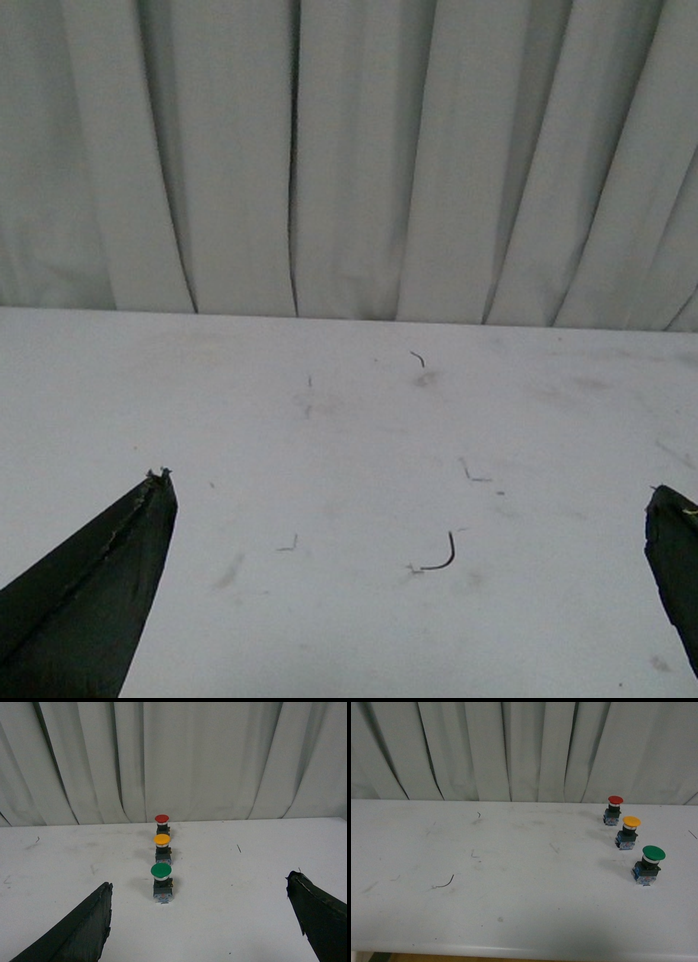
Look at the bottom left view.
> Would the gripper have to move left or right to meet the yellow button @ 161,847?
left
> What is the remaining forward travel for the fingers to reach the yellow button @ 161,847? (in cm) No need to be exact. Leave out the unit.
33
